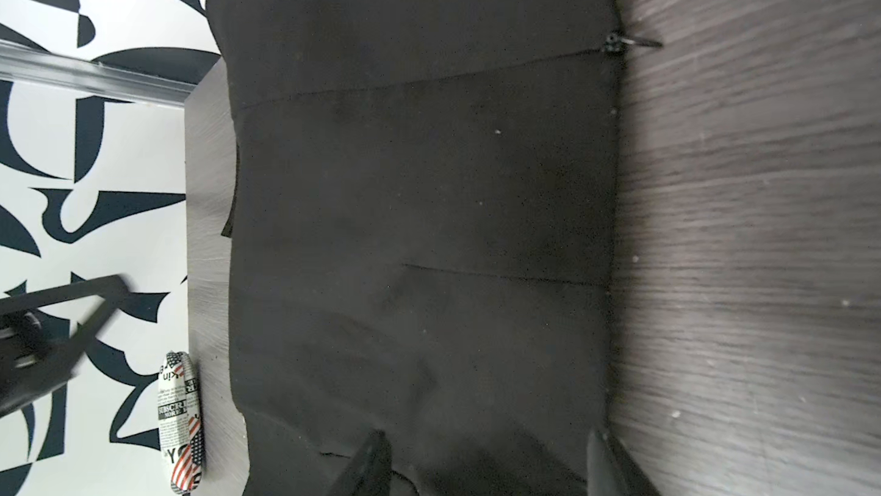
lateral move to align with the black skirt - left: 27 mm
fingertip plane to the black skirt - 128 mm
